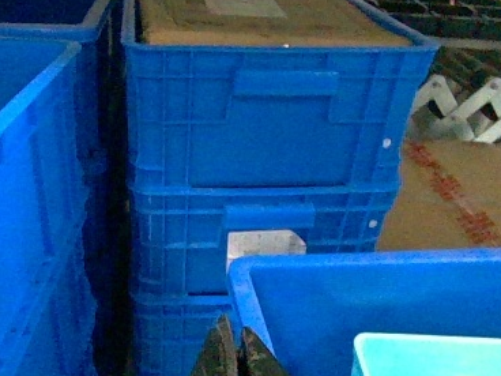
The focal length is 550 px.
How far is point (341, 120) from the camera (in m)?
0.58
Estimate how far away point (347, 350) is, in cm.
52.4
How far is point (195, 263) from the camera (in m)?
0.67
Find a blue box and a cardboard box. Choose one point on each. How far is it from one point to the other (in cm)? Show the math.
Blue box: at (221, 115), depth ≈ 57.0 cm
Cardboard box: at (191, 8), depth ≈ 66.8 cm
Difference across the image ≈ 15.2 cm
Depth difference = 66.8 - 57.0 = 9.8 cm
Straight-line distance = sqrt(difference across the image^2 + depth difference^2) = sqrt(15.2^2 + 9.8^2) = 18.1 cm
